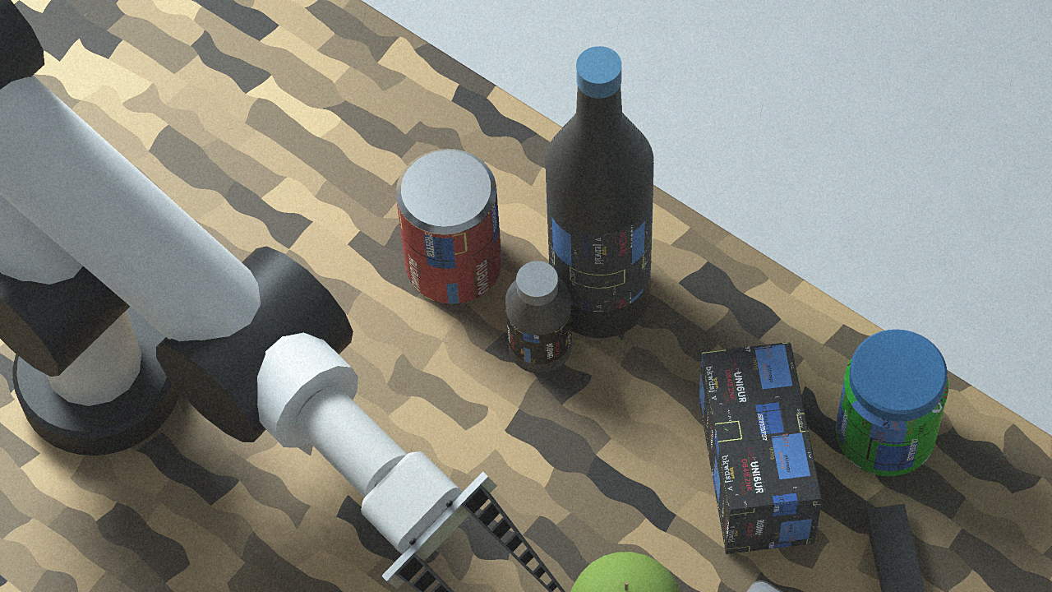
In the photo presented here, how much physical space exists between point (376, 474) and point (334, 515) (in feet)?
0.610

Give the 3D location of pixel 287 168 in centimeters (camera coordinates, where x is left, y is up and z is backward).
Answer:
(18.9, 10.1, -192.9)

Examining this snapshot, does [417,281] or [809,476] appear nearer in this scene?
[809,476]

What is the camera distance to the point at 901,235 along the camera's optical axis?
2724mm

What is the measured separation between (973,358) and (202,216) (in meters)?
1.050

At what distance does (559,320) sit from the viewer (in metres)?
1.772

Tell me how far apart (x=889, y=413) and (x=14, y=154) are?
62.1cm

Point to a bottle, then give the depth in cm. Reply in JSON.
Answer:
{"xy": [601, 203], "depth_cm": 168.1}

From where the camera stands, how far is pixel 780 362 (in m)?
1.744

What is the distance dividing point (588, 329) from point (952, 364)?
0.908 meters

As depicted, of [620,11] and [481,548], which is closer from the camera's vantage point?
[481,548]

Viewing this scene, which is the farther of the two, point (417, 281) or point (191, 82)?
point (191, 82)

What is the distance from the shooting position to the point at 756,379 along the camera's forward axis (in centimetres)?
173.8

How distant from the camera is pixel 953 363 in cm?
264.1

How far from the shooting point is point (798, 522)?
1.718 m

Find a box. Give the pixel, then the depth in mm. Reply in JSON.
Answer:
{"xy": [759, 448], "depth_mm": 1711}

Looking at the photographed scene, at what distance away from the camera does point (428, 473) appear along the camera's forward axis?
62.68 inches

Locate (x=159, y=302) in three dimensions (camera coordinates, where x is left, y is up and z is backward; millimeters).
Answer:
(242, -5, -1615)

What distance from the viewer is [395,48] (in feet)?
6.510
